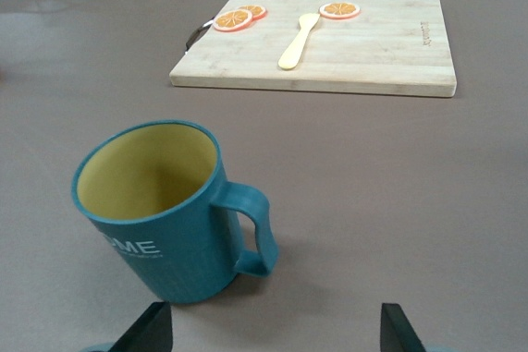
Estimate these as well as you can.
- If the dark teal cup located at 153,188 slid steadily rightward across the picture while the thin handle located at 245,199 stayed put, would their side-to-side gap shrink at first?
- Yes.
- To grab the thin handle located at 245,199 from the side while staying clear of the dark teal cup located at 153,188, approach from its left or right side, camera's view?
- Right.
